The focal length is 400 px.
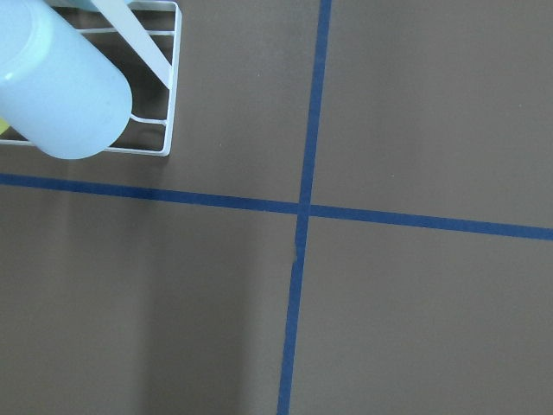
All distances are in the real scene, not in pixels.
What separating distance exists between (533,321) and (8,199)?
46.4 cm

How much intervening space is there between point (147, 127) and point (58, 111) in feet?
0.425

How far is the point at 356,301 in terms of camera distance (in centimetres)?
33.8

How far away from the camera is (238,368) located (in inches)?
13.35

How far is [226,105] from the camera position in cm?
34.9

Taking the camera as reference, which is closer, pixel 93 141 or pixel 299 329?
pixel 93 141

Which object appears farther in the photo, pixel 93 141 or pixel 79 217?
pixel 79 217

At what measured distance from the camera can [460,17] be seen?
346 mm

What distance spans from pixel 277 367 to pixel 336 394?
0.054 metres

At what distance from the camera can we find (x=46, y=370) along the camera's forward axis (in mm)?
344

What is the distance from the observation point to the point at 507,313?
33.4 cm

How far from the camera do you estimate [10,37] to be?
0.192m

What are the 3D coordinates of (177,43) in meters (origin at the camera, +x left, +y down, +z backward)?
(0.087, -0.142, -0.348)

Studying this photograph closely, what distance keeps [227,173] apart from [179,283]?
0.103 m

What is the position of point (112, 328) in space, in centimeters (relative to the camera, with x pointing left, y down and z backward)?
(14.2, 10.6, -34.4)

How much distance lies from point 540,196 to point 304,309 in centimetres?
22.1

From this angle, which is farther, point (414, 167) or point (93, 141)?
point (414, 167)

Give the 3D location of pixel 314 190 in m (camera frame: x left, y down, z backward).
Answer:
(-0.031, -0.013, -0.343)

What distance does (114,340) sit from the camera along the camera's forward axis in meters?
0.344

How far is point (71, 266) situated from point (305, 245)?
20.5cm

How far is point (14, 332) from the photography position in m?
0.347
